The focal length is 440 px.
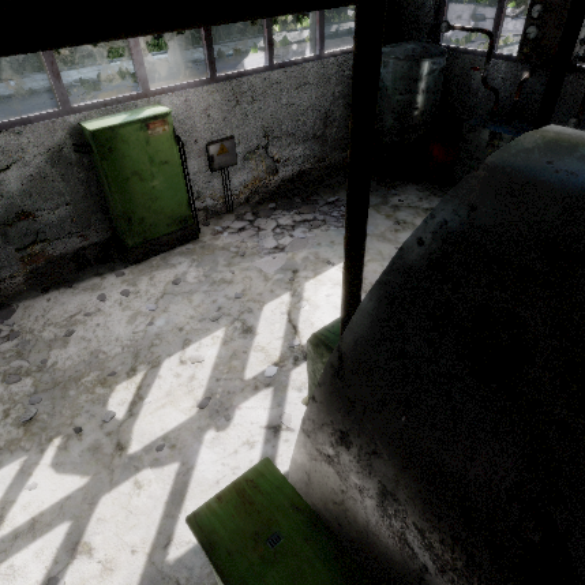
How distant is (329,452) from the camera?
2277mm

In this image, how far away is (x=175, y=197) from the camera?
7945 millimetres

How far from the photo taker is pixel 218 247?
8411 mm

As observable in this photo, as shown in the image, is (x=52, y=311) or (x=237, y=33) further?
(x=237, y=33)

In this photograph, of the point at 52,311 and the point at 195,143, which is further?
the point at 195,143

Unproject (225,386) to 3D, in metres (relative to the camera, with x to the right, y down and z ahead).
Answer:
(-0.89, 1.25, 5.85)

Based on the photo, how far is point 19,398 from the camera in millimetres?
5814

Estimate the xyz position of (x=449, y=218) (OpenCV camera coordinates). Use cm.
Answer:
(78, -37, 215)

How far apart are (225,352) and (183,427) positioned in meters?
1.27

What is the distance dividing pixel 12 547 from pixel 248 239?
19.1ft

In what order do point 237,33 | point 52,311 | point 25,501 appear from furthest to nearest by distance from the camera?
point 237,33 → point 52,311 → point 25,501

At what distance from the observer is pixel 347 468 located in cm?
220

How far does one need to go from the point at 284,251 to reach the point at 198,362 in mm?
2936

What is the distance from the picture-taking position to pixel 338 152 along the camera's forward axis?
1077cm

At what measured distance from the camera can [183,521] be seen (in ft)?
14.9

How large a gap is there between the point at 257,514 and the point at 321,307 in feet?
16.2

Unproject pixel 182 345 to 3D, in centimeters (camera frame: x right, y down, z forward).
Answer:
(-162, 77, 645)

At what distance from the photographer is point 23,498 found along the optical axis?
4791 millimetres

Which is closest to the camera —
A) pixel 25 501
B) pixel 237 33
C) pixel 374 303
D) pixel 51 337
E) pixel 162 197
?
pixel 374 303

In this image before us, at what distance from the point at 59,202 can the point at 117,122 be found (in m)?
1.68

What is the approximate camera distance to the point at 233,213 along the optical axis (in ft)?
30.9

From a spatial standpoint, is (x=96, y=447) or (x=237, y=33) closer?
(x=96, y=447)

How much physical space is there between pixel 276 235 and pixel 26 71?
19.9 metres
